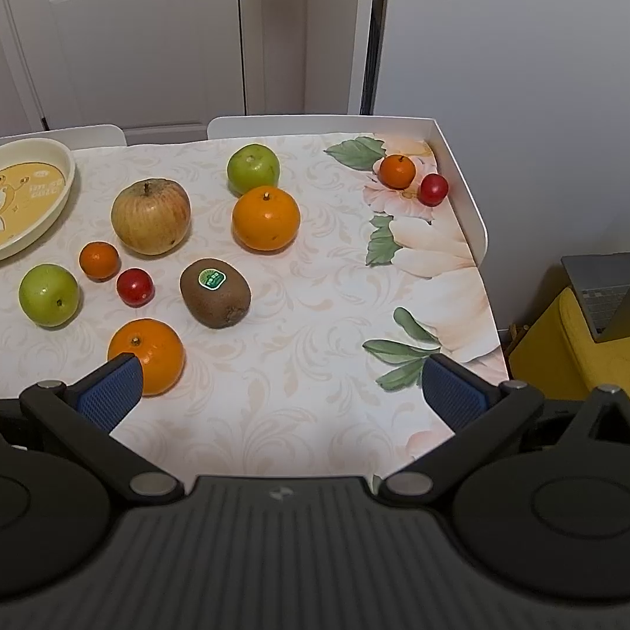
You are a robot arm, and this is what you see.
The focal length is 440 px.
| the kiwi at pixel column 216, row 293 aperture needed | 5 centimeters |
| the kiwi at pixel column 216, row 293–the empty duck-print plate at pixel column 2, row 202 distance | 32 centimeters |
| greater camera distance (the kiwi at pixel column 216, row 293, the empty duck-print plate at pixel column 2, row 202) | the empty duck-print plate |
